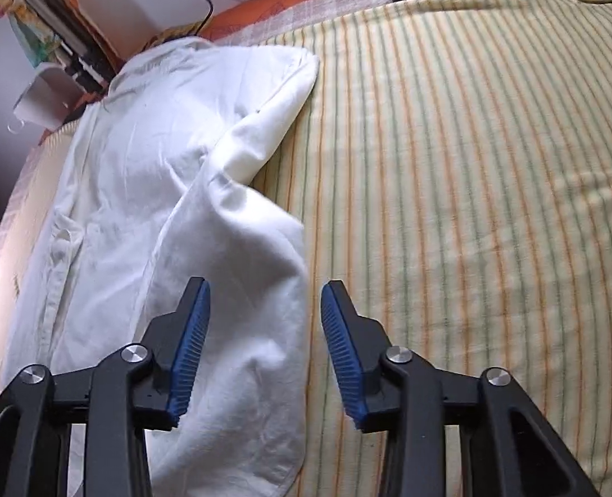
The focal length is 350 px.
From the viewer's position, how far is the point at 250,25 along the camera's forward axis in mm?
307

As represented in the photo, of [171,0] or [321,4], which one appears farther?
[171,0]

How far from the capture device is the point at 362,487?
0.131 meters

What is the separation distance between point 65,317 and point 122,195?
0.118 m

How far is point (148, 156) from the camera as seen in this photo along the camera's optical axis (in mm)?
244

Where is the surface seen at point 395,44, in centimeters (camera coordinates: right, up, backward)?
(7.0, 14.4, -21.5)

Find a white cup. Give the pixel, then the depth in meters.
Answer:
(40, 102), 0.428 meters

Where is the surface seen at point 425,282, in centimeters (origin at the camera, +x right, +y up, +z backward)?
(5.7, -1.7, -15.7)

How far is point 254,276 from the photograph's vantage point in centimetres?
14.0

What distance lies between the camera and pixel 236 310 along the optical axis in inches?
5.71

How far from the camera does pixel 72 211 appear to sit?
0.287 meters

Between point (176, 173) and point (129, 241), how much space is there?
66 millimetres

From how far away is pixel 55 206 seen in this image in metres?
0.275

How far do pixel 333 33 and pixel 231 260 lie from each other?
0.709ft

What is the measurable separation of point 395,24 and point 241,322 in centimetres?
23.7

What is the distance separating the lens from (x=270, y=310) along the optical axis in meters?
0.142

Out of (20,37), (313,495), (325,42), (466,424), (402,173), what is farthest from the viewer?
(20,37)

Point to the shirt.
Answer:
(176, 205)

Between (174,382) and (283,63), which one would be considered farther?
(283,63)
